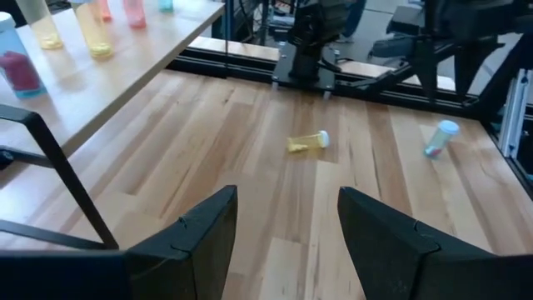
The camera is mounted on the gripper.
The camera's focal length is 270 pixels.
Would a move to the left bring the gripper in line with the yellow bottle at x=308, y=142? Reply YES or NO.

NO

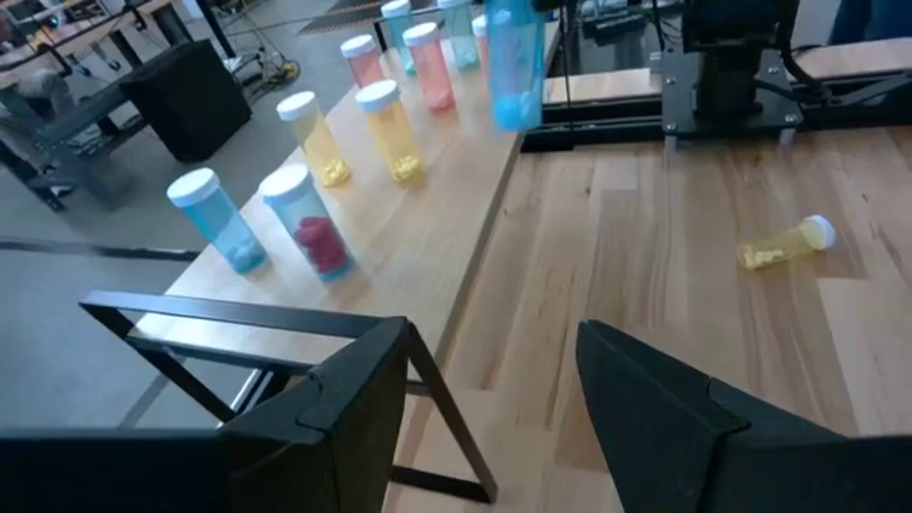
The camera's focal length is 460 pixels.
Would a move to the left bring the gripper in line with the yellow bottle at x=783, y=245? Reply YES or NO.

NO

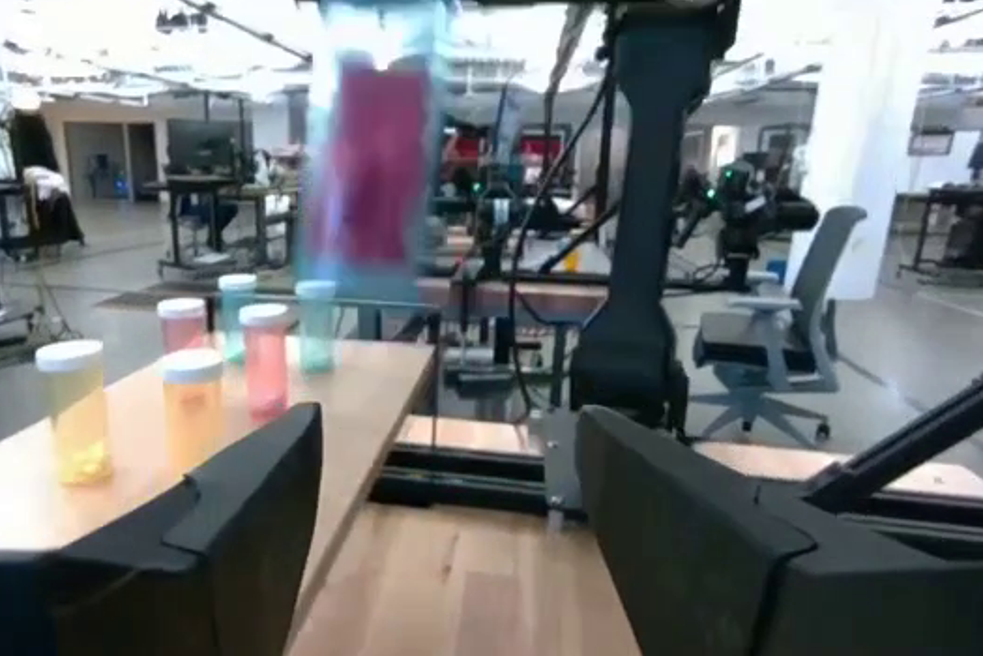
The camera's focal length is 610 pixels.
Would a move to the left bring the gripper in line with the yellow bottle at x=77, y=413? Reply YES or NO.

YES

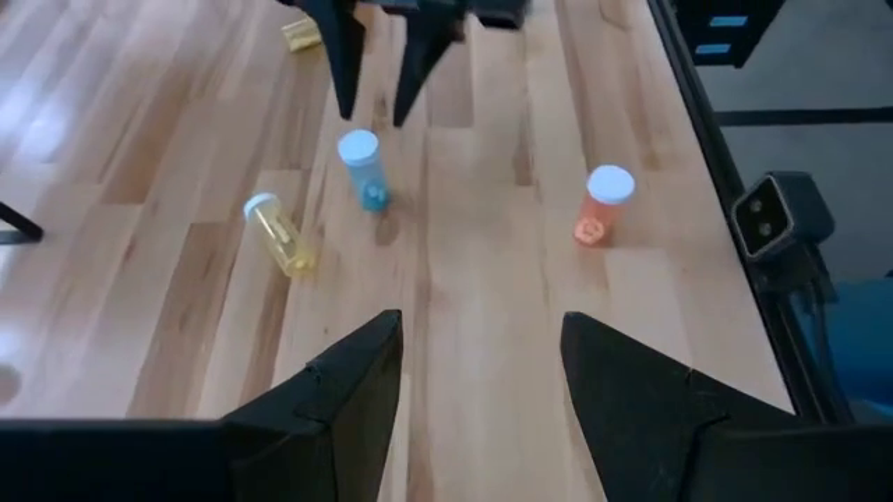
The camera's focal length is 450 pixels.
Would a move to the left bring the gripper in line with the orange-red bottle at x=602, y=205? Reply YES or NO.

NO

